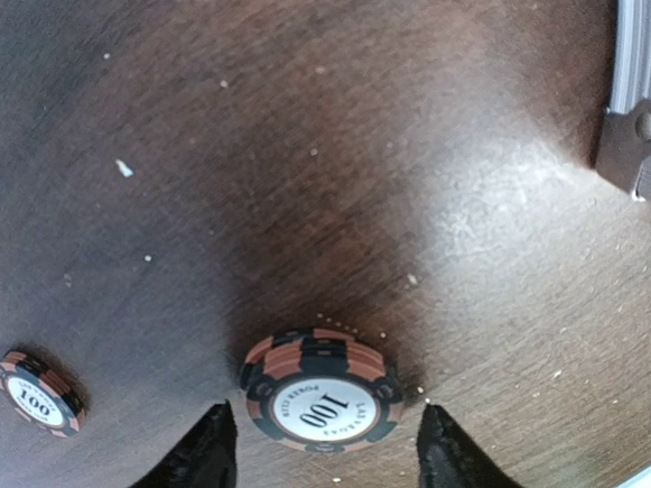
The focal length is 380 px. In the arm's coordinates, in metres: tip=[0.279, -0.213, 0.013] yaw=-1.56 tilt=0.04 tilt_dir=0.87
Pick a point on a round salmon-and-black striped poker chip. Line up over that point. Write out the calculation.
Round salmon-and-black striped poker chip: at (324, 393)
Where the gripper would land: (326, 425)
Offset right in the picture ≈ 0.000 m
Offset up in the picture ≈ 0.018 m
Picture right, in the arm's axes = (cos(yaw), sin(yaw)) = (cos(-1.56), sin(-1.56)) = (0.011, -1.000)
Picture up, in the arm's axes = (-sin(yaw), cos(yaw)) = (1.000, 0.011)
Move = offset right × picture right + offset up × picture up = 0.000 × (0.011, -1.000) + 0.018 × (1.000, 0.011) = (0.018, 0.000) m
New position = tip + move = (0.279, -0.213) + (0.018, 0.000) = (0.297, -0.213) m
Distance to move = √(0.018² + 0.000²) = 0.018 m
Lined up already (within 0.02 m)? 0.018 < 0.02, so yes
